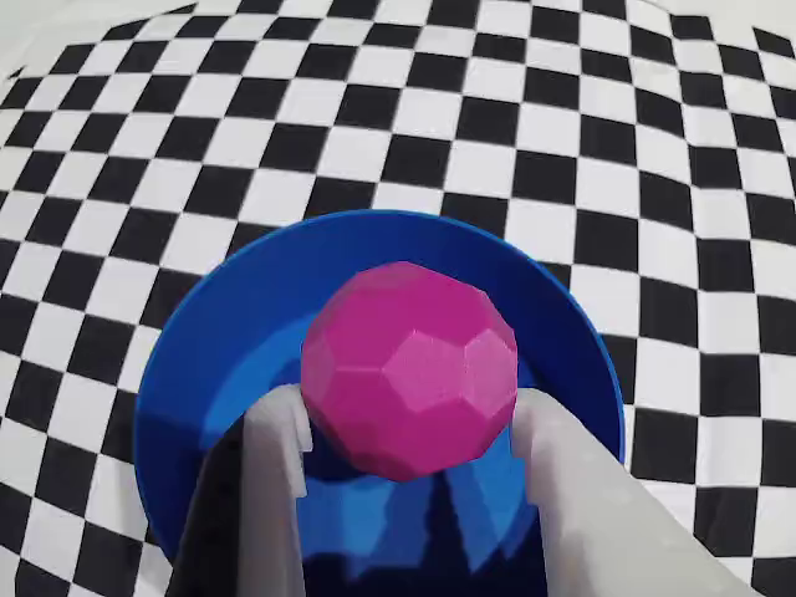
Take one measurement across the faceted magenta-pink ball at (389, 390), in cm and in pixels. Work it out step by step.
Actual size: about 3.7 cm
Edge pixels: (332, 442), (489, 300)
Size in pixels = sqrt((489 - 332)^2 + (442 - 300)^2) = 212 px
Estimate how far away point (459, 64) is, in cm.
23.1
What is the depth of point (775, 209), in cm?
20.4
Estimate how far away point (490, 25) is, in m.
0.243
